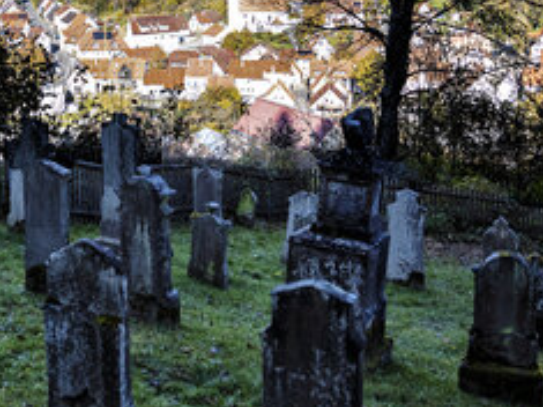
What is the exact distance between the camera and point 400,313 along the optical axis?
1121 cm

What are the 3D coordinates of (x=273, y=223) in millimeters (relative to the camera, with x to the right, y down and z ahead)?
(16, 500, 18915)

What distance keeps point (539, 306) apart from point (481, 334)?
7.42 feet

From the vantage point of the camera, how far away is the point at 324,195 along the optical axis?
7891 mm

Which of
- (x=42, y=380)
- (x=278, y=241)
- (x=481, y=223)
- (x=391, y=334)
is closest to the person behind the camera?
(x=42, y=380)

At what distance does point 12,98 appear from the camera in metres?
15.7

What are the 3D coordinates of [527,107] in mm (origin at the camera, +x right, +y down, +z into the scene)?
(7808, -3003, 22313)

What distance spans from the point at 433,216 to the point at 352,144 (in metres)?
12.2

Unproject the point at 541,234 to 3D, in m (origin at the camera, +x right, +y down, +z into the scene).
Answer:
(6.96, 0.76, 19.18)

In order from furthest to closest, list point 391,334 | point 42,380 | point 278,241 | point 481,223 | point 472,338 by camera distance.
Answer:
point 481,223 → point 278,241 → point 391,334 → point 472,338 → point 42,380

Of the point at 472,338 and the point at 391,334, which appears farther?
the point at 391,334

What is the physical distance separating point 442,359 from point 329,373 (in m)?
4.65

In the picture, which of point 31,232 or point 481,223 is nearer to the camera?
point 31,232

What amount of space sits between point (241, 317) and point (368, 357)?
194 centimetres

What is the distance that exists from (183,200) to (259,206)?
2565 millimetres

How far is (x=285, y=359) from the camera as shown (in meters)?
4.61

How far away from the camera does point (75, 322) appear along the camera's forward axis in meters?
5.09

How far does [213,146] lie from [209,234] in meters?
11.9

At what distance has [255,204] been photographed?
18.1m

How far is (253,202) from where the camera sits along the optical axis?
59.0 ft

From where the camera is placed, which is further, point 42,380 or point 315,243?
point 315,243

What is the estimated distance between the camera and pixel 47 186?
8.73m

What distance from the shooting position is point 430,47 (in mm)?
15054
